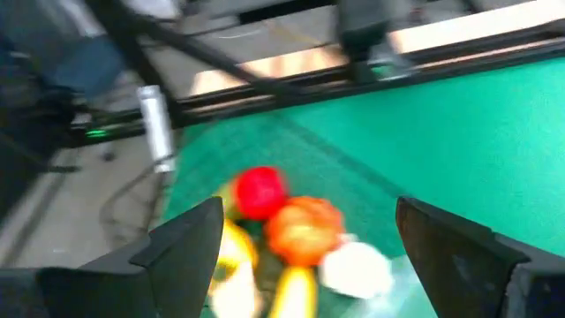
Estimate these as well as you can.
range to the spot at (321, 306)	31.8 cm.
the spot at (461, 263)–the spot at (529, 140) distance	42.5 cm.
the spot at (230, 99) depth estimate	59.5 cm.
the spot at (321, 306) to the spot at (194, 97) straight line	48.0 cm.
